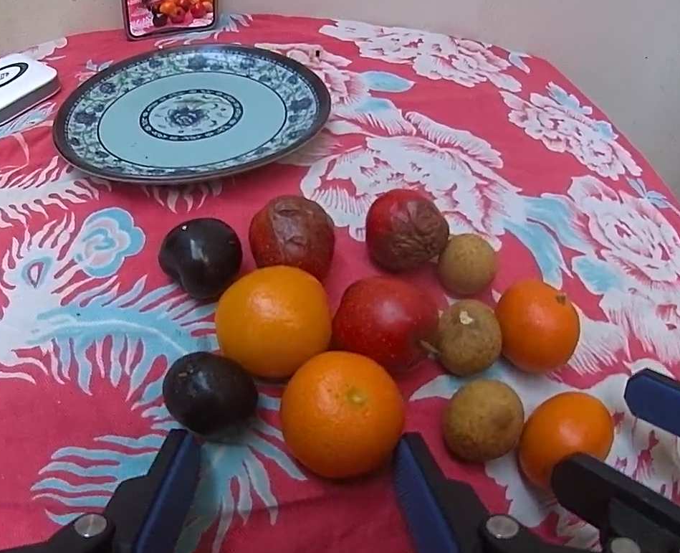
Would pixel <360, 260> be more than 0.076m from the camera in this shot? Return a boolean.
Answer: True
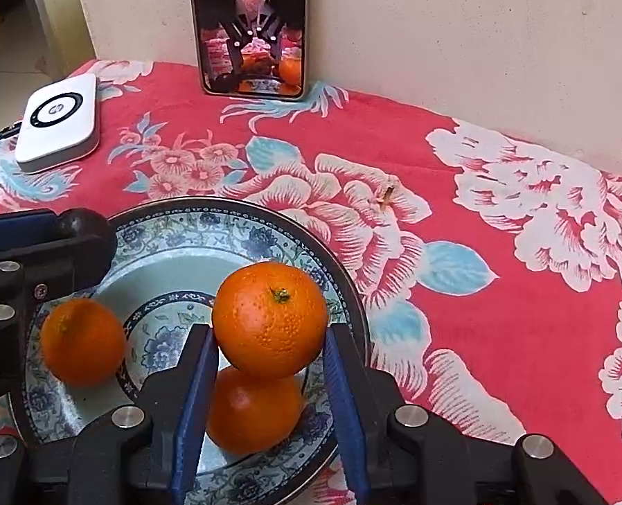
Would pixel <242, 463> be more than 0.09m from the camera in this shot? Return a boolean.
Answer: True
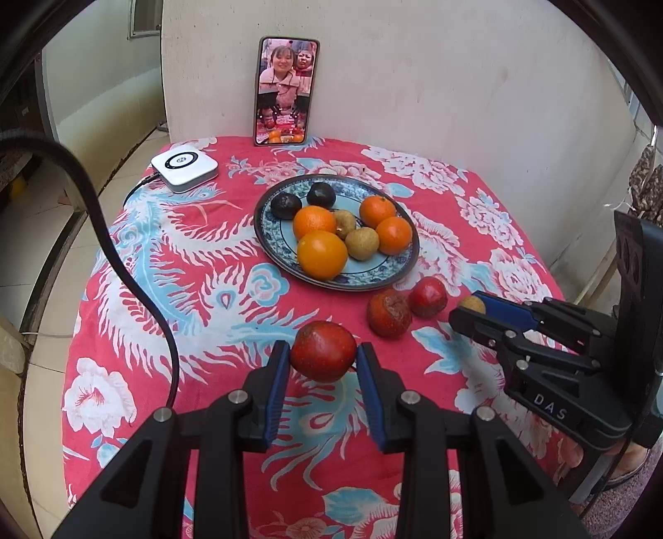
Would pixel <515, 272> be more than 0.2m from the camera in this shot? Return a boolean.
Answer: True
